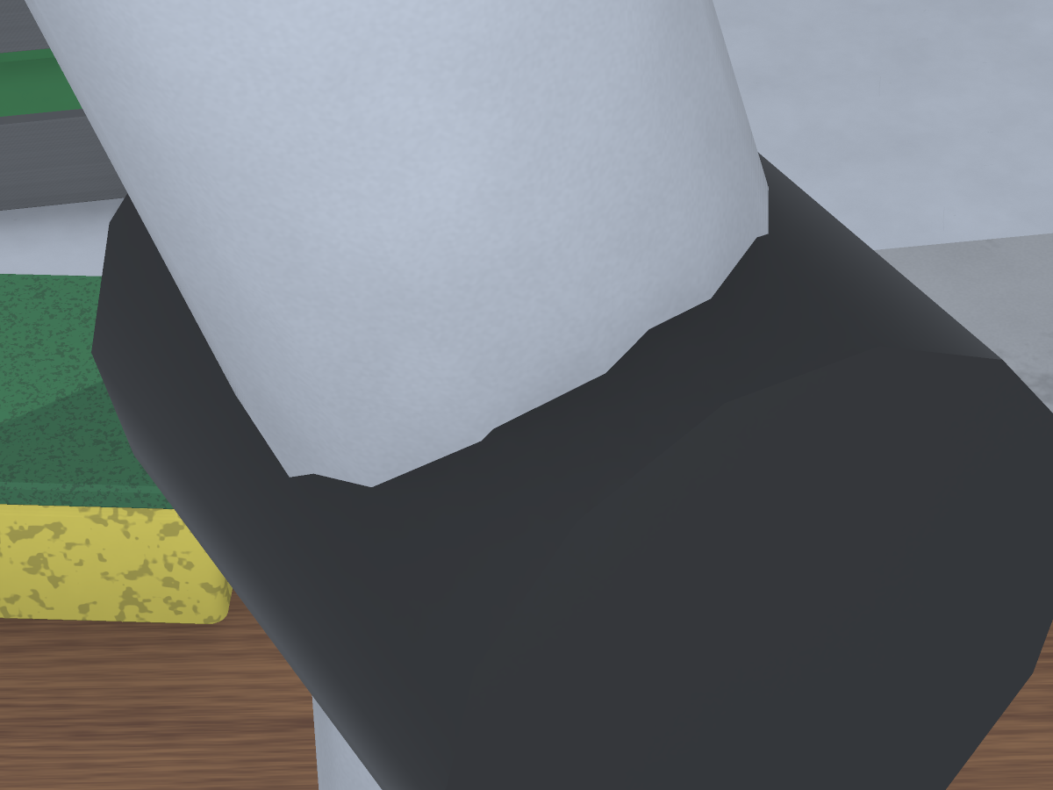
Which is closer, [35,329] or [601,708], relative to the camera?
[601,708]

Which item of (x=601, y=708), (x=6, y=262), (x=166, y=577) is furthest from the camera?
(x=6, y=262)

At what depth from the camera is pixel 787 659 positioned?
1.055 feet

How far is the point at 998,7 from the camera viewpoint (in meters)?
2.15

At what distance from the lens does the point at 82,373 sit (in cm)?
59.0

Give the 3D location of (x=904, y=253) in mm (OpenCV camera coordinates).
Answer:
(94, -35, 692)

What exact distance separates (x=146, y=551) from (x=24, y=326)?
0.214 feet

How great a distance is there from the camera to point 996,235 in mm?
1910

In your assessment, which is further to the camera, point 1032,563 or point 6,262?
point 6,262

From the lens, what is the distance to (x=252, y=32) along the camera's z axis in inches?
10.25

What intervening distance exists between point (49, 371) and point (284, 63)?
33.8 centimetres

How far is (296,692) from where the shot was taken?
1.869 ft

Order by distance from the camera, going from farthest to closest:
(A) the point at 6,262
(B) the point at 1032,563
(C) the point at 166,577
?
(A) the point at 6,262 → (C) the point at 166,577 → (B) the point at 1032,563

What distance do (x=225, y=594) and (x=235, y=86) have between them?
326 mm

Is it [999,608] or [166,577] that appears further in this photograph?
[166,577]

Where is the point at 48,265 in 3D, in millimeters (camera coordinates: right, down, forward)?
(-325, -88, 1886)

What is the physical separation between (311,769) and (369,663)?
0.802 feet

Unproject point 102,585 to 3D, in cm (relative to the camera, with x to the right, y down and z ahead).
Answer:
(-8.8, 4.0, 57.7)

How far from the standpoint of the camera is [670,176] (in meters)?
0.29

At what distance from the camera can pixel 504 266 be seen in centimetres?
28.6

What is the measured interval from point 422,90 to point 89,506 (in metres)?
0.31

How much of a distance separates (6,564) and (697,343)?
1.004 ft

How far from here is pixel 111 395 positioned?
37.3 cm
